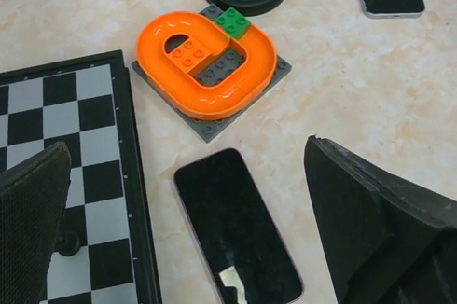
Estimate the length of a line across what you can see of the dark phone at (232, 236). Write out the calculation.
True size ~ 6.9 cm
Edge pixels: (201, 250), (271, 220)
Size in the image = sqrt((271 - 201)**2 + (250 - 220)**2) = 76 px
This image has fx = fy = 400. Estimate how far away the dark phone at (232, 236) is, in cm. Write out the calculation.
Distance from the camera = focal length * true size / size in the image = 400 * 6.9 / 76 = 36.3 cm
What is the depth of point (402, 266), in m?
0.084
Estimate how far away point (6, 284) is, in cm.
9.4
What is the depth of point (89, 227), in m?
0.345
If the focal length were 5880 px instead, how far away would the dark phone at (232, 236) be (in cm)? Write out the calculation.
Distance from the camera = focal length * true size / size in the image = 5880 * 6.9 / 76 = 533.8 cm
